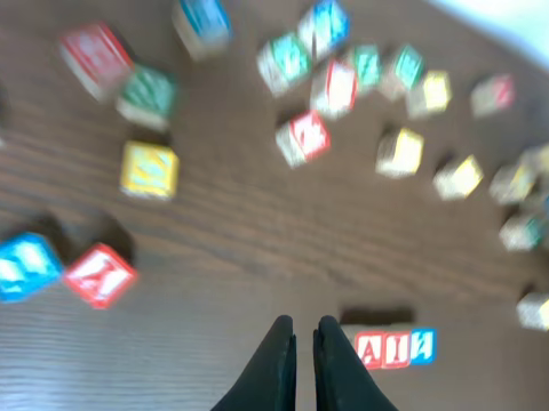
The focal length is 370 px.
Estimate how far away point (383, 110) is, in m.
0.39
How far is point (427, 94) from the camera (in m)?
0.38
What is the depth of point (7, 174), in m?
0.24
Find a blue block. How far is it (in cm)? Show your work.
Pixel: (422, 344)
Endpoints: (423, 329), (423, 364)
Size in pixels = 364 - 329 = 35 px
Real size ≈ 3.2 cm
Distance from the camera = focal length × real size / size in pixels = 370 × 3.2 / 35 = 33.8 cm
